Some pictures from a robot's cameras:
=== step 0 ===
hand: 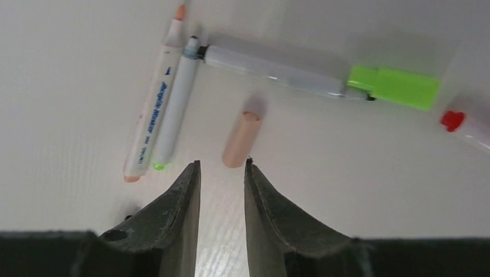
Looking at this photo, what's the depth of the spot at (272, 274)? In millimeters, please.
66 millimeters
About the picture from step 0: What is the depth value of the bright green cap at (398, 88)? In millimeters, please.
145 millimeters
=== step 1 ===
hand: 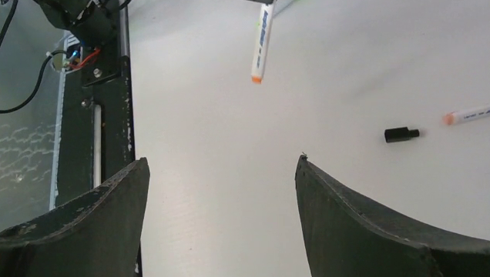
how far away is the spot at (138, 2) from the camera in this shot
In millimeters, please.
594 millimeters
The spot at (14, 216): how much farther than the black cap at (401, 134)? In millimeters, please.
80 millimeters
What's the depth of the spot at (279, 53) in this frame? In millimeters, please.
467 millimeters
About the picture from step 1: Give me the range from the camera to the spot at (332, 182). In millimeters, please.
118 millimeters
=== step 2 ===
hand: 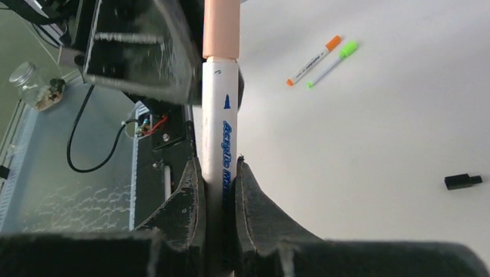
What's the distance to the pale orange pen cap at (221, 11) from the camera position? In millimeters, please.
109 millimeters
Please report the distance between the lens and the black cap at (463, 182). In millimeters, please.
380 millimeters
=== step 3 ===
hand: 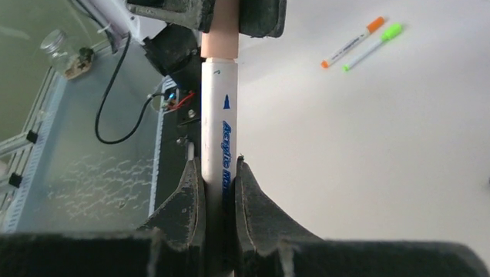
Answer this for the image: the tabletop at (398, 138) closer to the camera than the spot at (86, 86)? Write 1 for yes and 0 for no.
1
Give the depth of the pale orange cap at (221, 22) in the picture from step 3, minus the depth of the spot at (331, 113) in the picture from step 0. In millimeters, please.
-59 millimeters
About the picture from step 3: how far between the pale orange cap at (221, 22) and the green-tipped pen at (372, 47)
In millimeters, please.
472 millimeters
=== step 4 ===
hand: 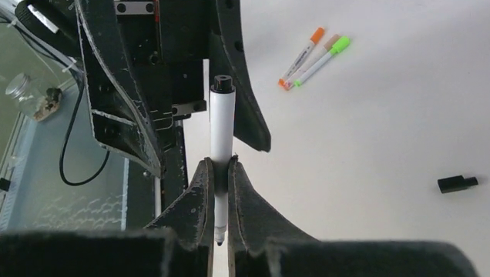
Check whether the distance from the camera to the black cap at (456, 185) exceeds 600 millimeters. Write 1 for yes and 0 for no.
0
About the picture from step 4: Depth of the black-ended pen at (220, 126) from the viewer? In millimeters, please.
130 millimeters
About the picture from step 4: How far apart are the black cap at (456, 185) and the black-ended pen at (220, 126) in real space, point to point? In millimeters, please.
320 millimeters
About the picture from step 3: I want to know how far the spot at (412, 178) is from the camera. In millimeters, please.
397 millimeters
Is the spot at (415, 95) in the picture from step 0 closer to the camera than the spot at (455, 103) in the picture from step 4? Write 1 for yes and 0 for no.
1
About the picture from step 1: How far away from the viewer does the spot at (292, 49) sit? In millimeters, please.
466 millimeters
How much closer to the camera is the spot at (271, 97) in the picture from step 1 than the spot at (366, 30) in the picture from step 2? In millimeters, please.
131 millimeters
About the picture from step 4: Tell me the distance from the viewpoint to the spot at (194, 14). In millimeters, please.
239 millimeters
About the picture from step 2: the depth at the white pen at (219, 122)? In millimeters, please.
110 millimeters
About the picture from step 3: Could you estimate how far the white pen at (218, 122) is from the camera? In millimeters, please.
112 millimeters
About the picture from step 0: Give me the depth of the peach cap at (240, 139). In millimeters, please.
178 millimeters
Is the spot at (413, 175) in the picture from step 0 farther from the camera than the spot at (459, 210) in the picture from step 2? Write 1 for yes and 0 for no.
0
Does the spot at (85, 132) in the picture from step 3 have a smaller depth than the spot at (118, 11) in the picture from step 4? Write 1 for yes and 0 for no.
0
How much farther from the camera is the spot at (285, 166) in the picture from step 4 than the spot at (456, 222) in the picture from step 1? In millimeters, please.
134 millimeters
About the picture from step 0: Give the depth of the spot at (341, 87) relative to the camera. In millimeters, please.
157 millimeters
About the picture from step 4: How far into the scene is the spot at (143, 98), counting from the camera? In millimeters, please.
191 millimeters
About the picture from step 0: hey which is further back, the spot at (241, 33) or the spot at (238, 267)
the spot at (238, 267)
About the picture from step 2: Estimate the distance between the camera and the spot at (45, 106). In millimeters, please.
863 millimeters
